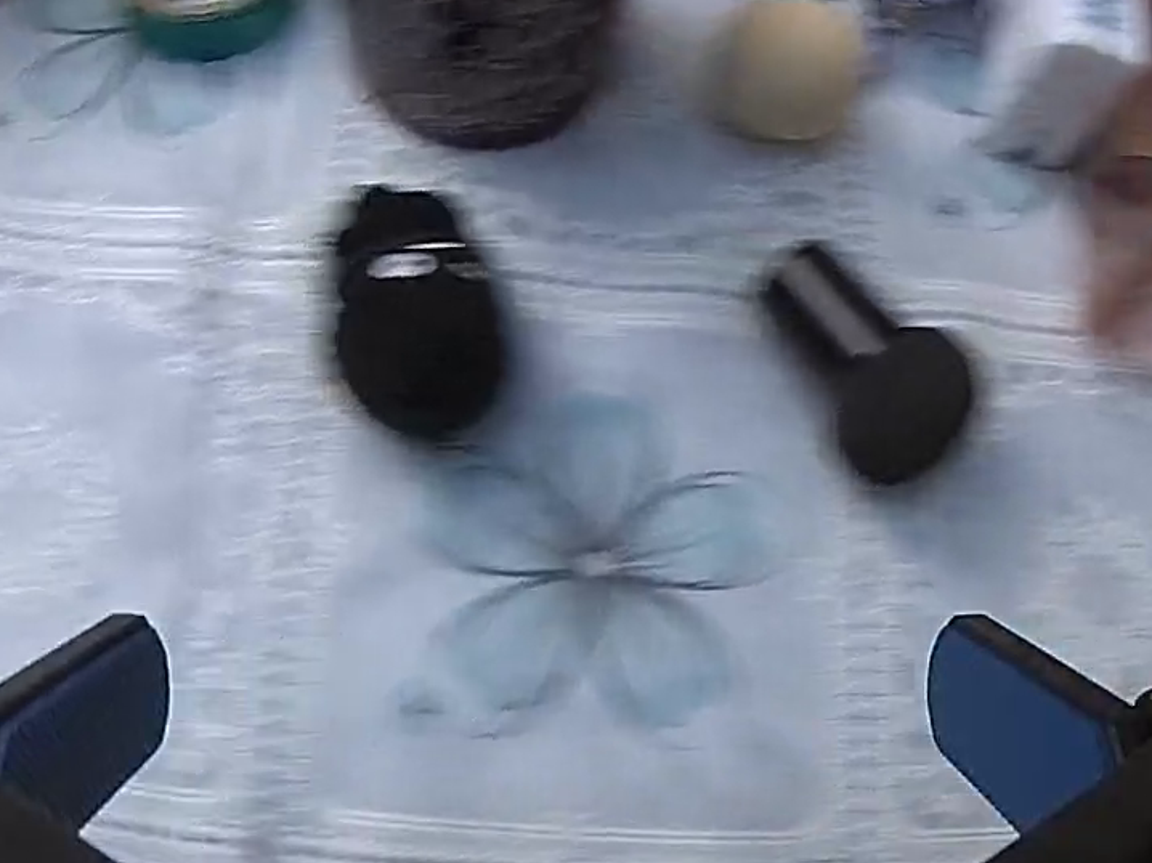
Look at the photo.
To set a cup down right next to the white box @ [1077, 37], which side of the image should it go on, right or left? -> right
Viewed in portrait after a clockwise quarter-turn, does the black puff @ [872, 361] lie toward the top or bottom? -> bottom
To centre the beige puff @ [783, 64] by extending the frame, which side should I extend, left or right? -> right
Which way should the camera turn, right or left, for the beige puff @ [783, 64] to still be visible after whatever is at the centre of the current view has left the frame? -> right
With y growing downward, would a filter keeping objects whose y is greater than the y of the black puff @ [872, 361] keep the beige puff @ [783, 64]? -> no
